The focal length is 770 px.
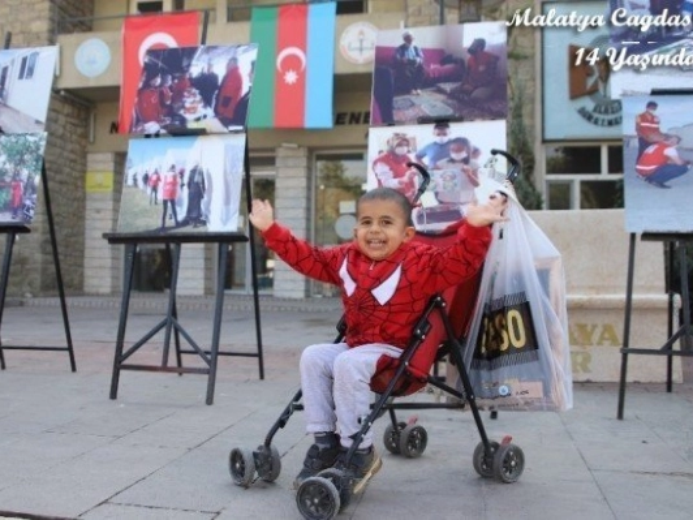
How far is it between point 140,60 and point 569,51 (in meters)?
8.66

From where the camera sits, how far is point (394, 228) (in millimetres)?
3079

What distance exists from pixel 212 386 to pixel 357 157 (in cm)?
1262

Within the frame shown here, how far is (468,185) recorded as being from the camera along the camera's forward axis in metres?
5.59

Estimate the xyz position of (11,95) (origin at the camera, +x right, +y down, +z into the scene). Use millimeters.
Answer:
(-2628, -1287, 5917)

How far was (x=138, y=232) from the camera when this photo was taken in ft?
17.2

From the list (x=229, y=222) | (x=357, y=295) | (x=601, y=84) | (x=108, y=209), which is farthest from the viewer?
(x=108, y=209)

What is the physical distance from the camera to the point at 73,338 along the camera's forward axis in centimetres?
931

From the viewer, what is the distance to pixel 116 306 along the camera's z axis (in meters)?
14.7

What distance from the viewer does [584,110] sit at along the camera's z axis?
1527 cm

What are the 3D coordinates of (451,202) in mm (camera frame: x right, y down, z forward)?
(749, -410, 5533)

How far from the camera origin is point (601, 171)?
51.5ft

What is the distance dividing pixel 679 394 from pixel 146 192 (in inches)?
163

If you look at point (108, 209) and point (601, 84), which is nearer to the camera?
point (601, 84)

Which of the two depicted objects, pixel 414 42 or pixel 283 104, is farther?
pixel 283 104

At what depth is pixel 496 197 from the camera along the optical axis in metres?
2.87

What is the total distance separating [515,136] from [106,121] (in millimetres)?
9632

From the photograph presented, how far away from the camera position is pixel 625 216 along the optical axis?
4.85m

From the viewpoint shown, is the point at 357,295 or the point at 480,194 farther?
the point at 480,194

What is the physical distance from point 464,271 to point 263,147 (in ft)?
48.6

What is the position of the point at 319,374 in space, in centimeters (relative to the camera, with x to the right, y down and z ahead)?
(-11, 45, 303)

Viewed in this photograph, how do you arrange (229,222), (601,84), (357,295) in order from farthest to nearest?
(601,84) > (229,222) > (357,295)

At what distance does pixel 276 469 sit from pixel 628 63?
3.95m
